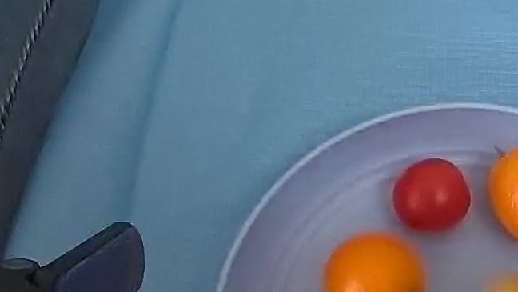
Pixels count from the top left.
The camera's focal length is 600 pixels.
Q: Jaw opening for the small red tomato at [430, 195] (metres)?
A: about 0.032 metres
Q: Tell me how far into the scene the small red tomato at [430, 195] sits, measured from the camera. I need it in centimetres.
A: about 23.1 centimetres
